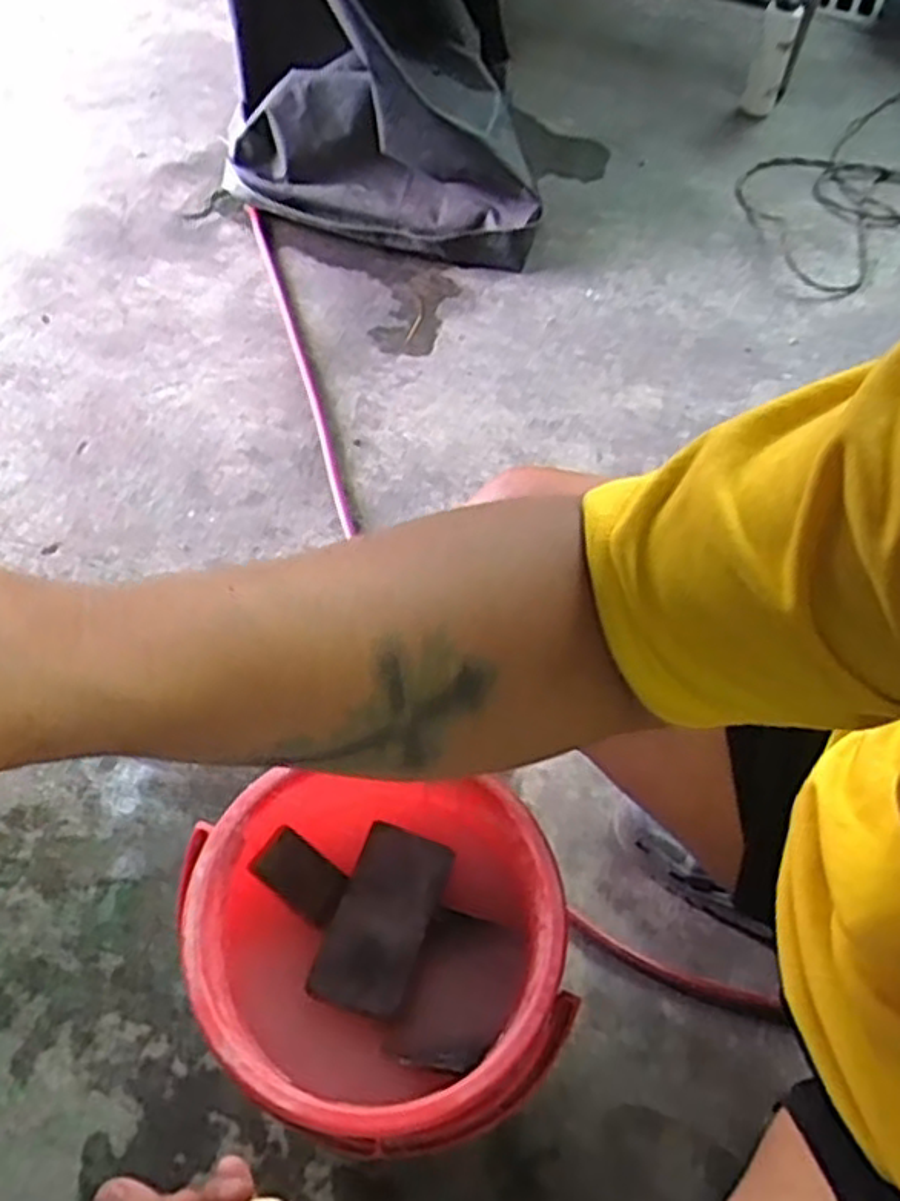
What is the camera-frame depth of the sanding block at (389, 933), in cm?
64.8
